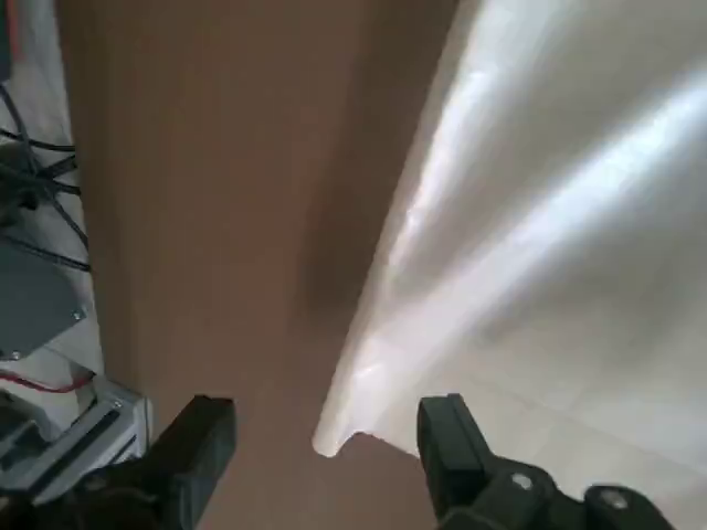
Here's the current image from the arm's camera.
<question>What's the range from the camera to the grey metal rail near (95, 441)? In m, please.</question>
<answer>0.327 meters</answer>
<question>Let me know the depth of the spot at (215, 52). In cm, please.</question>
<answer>17.8 centimeters</answer>
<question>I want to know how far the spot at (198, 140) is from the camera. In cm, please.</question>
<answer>20.3 centimeters</answer>
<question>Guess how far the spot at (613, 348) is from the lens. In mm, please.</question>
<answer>174 millimeters</answer>
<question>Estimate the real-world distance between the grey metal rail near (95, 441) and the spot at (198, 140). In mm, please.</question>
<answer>263 millimeters</answer>
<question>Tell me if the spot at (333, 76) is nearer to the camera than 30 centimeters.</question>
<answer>Yes</answer>
